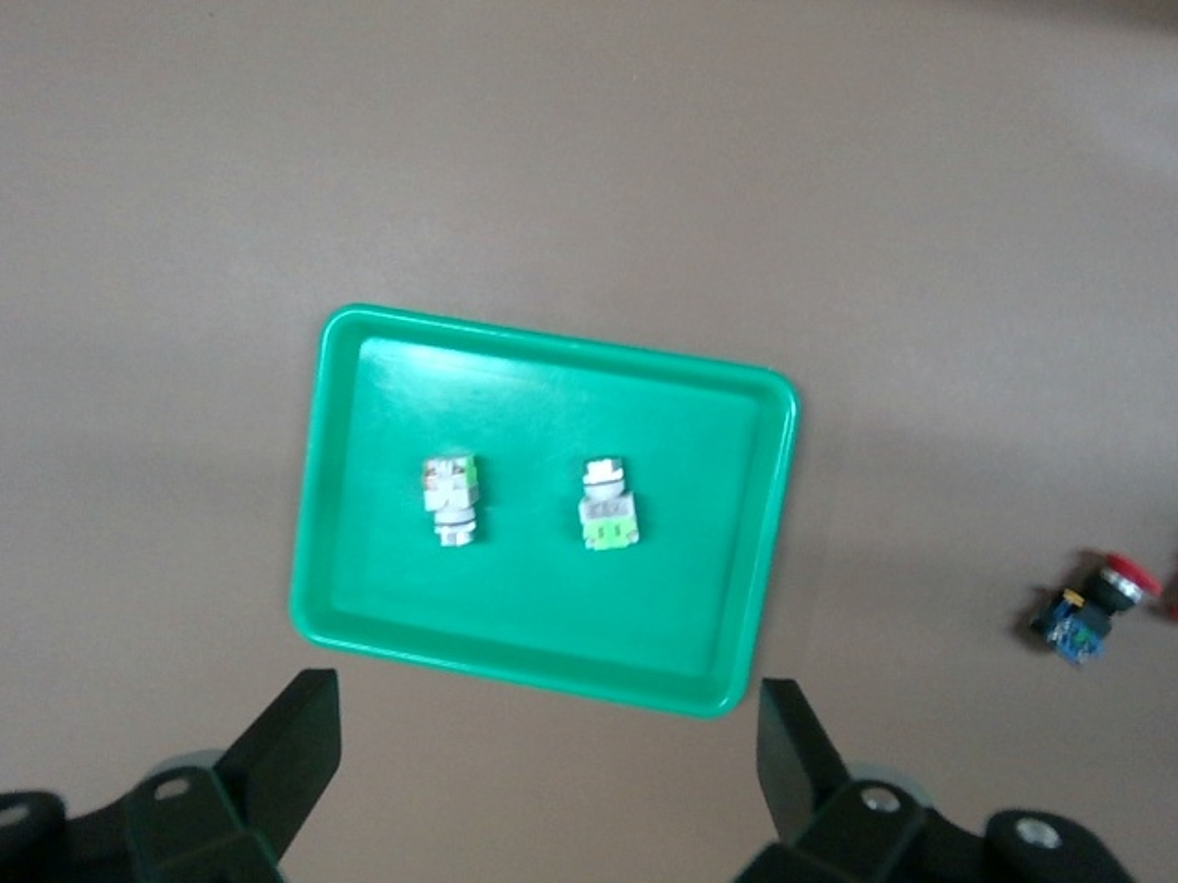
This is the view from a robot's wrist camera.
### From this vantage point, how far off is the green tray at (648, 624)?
Around 53.4 cm

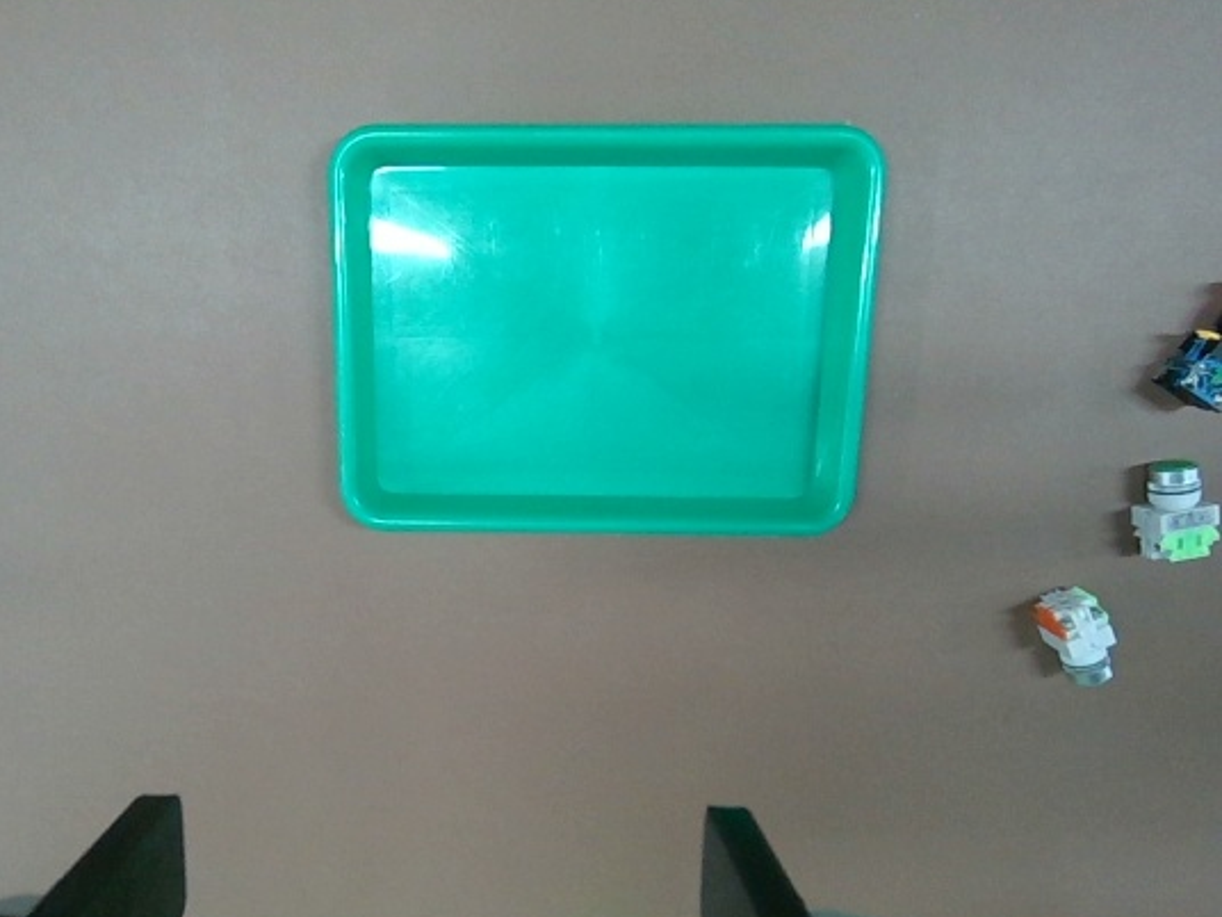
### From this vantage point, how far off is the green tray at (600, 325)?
Around 58.0 cm

